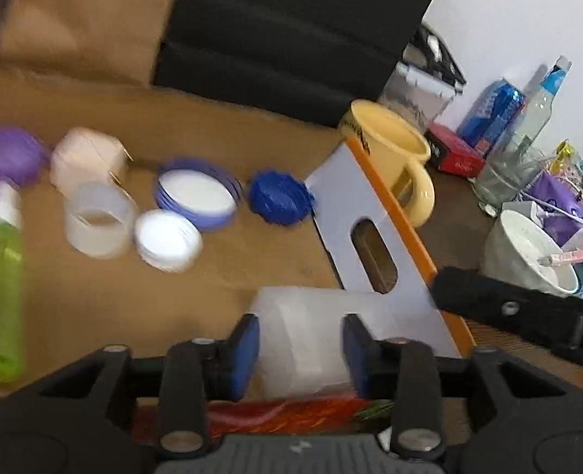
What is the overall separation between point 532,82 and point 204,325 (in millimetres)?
680

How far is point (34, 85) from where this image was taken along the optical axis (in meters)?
0.23

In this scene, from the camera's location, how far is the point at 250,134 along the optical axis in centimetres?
31.9

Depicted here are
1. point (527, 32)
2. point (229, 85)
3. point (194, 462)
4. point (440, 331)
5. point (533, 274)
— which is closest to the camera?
point (194, 462)

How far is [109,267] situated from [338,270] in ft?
0.56

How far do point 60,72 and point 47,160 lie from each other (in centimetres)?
18.8

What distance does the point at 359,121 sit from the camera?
368 millimetres

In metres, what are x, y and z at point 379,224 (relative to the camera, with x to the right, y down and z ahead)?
(0.065, -0.009, 0.295)

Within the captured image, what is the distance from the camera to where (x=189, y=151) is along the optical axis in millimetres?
315

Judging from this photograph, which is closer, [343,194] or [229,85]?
[343,194]

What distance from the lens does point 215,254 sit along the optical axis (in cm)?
28.0

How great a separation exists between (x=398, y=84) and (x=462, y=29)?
0.19 m

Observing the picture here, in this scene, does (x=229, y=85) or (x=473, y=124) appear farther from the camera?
(x=473, y=124)

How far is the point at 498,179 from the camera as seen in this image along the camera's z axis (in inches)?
21.31

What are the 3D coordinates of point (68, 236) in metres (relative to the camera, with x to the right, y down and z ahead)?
(-0.144, 0.001, 0.233)

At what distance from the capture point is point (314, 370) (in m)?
0.14

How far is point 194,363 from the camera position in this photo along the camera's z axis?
8.9cm

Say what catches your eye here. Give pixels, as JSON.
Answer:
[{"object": "translucent white plastic container", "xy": [331, 334]}]
